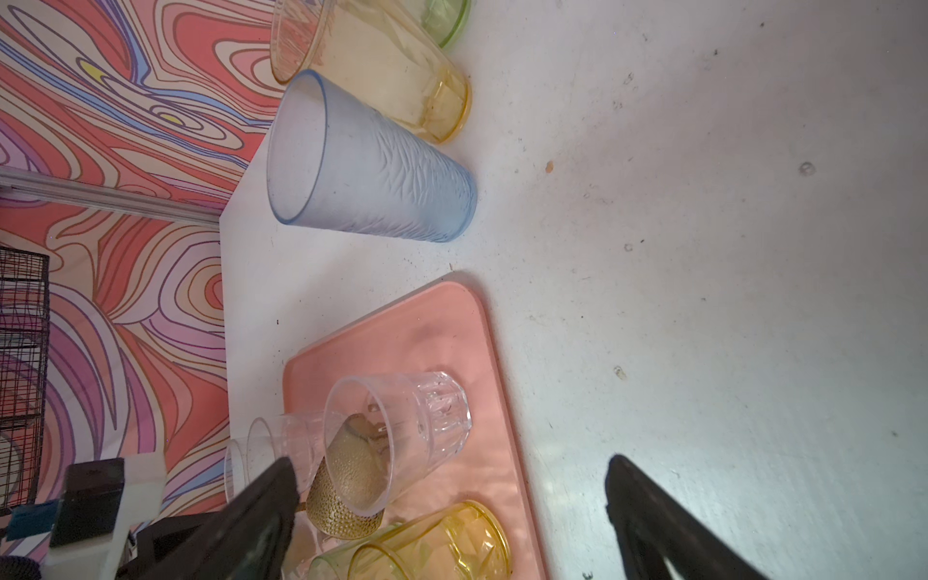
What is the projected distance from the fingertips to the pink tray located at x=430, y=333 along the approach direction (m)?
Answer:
0.189
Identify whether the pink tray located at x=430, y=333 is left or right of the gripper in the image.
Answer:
left
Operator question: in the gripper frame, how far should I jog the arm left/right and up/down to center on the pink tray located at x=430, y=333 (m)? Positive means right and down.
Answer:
[-0.011, 0.081]
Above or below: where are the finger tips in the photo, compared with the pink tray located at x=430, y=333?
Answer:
below
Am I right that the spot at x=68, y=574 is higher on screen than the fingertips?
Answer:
no
